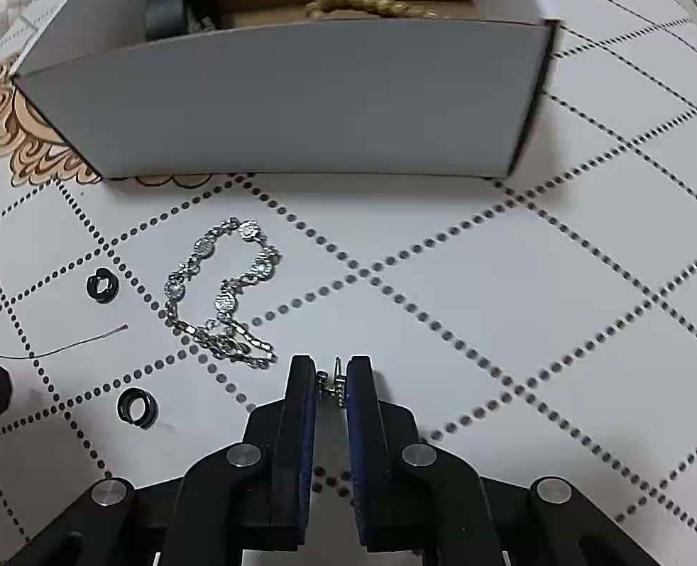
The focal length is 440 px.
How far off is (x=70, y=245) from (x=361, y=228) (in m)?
0.13

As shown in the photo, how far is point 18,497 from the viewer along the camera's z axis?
0.12m

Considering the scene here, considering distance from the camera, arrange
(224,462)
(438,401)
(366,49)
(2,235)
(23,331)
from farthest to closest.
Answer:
1. (2,235)
2. (23,331)
3. (438,401)
4. (366,49)
5. (224,462)

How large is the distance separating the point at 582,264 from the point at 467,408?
0.06 metres

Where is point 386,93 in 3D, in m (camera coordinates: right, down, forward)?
(0.011, -0.054, 0.118)

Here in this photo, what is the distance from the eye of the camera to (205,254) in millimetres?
152

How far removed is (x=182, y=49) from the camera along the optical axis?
0.10 m

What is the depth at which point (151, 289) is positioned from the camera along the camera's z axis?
0.495 feet

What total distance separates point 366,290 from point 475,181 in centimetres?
5.7

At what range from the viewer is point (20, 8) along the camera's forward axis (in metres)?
0.30

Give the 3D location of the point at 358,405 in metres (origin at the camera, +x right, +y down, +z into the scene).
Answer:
(0.002, 0.028, 0.096)

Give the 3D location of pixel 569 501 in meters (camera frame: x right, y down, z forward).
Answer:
(0.040, 0.039, 0.064)

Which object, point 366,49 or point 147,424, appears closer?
point 366,49

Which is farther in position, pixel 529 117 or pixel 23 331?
pixel 23 331

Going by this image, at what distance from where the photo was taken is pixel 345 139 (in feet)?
0.46

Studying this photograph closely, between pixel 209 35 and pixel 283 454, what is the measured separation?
104 millimetres

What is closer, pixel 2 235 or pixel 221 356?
pixel 221 356

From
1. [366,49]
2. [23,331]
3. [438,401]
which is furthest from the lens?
[23,331]

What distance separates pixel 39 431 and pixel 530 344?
18.4cm

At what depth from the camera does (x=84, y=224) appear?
166 mm

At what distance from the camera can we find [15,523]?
0.12 m

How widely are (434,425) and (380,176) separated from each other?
0.292ft

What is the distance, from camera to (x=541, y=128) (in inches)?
6.23
